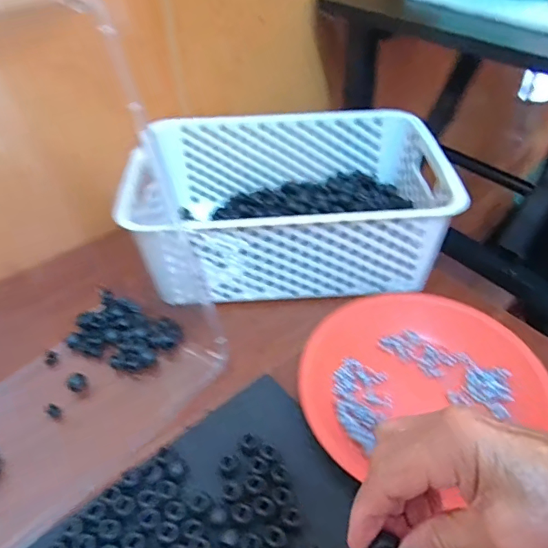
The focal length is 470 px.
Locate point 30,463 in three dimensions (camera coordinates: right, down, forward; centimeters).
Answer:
(-19.3, 15.0, 37.5)

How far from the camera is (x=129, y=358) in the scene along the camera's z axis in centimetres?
41.9

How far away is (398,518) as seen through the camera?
0.816 ft

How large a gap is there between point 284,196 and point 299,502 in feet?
1.134

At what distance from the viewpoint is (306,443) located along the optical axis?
0.374 metres

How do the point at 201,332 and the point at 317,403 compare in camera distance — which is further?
the point at 201,332

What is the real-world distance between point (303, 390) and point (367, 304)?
11.4 centimetres

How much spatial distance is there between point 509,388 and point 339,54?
445 mm

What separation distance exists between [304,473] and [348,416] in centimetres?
5.6

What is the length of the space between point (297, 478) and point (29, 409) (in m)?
0.234

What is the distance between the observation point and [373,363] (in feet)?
1.382

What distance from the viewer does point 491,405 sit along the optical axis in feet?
1.260

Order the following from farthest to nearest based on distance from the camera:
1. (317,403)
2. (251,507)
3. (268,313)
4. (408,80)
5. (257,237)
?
(408,80)
(268,313)
(257,237)
(317,403)
(251,507)

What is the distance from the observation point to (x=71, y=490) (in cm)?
36.4

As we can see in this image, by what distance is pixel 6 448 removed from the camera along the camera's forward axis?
38.1 centimetres

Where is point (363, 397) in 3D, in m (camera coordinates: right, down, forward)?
(0.075, 0.103, 0.396)

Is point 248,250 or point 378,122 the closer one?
point 248,250

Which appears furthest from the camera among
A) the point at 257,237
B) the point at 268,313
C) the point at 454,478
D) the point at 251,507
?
the point at 268,313

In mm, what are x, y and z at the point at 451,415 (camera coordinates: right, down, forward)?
(81, 65, 216)

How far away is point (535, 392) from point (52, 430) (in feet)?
1.301

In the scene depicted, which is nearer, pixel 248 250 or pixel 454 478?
pixel 454 478

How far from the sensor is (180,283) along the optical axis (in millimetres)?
465

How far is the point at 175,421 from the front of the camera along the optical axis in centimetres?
39.8
